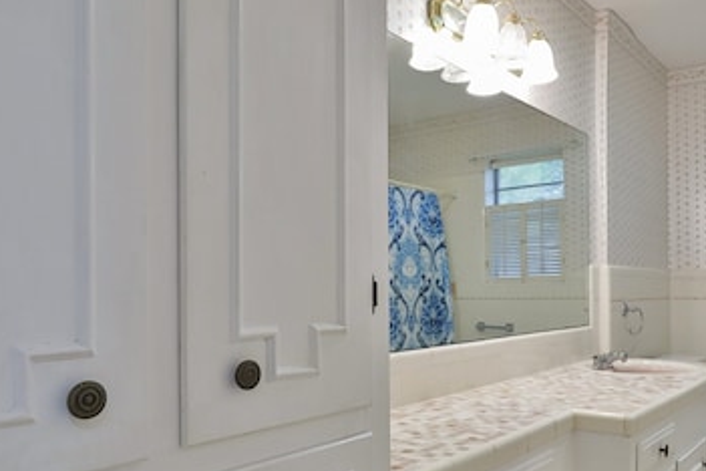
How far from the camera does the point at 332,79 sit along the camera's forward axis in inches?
34.8

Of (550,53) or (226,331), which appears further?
(550,53)

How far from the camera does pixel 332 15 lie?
35.2 inches

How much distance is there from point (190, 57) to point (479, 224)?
58.5 inches

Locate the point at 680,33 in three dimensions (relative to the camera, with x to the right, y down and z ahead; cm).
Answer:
(161, -99, 288)

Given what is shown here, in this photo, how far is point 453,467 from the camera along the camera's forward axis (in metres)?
1.09

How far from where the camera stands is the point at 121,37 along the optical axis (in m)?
0.67

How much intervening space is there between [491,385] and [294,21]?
1487 millimetres

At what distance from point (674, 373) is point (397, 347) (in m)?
1.19

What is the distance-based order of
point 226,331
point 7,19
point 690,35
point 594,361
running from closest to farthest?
point 7,19, point 226,331, point 594,361, point 690,35

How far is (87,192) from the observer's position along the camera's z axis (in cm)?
63

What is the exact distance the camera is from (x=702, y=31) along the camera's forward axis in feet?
9.34

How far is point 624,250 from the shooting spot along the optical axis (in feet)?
9.00

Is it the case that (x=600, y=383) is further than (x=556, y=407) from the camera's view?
Yes

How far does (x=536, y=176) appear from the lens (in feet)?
7.58

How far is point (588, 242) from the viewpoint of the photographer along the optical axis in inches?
100

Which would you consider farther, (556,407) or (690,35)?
(690,35)

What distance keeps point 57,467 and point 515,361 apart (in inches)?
69.0

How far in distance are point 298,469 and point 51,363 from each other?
34cm

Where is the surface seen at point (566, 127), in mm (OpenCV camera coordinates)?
(889, -442, 2464)

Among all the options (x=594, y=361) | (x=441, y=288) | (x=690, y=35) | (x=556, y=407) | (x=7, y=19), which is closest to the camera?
(x=7, y=19)

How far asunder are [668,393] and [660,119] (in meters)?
2.07

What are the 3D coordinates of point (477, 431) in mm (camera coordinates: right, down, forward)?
(288, 452, 1332)
